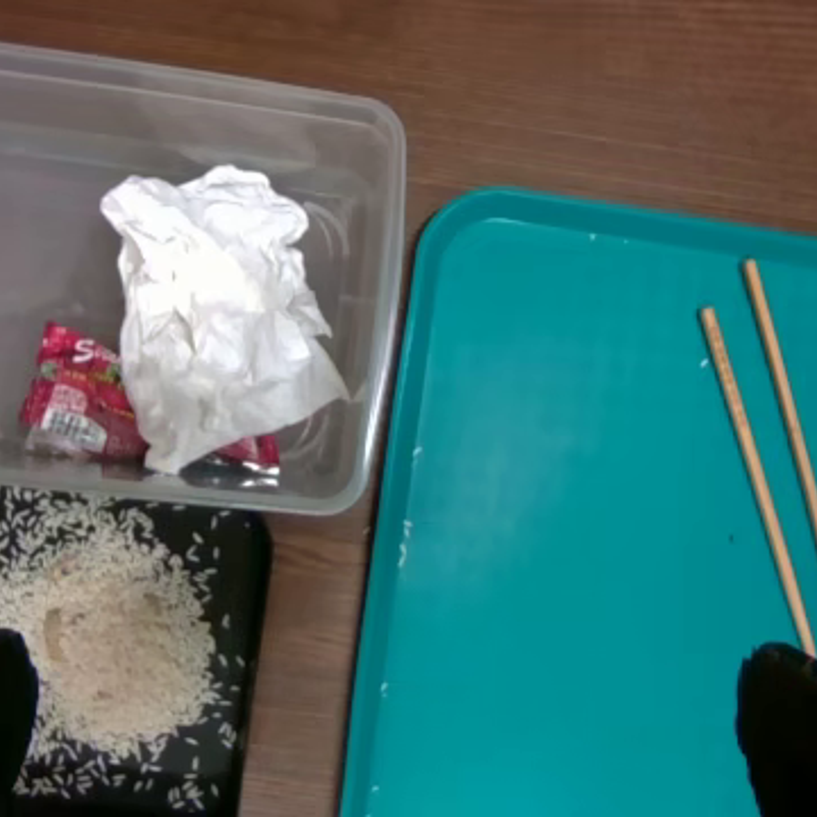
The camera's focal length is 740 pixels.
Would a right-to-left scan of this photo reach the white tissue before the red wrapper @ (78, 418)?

Yes

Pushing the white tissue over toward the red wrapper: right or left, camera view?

Left

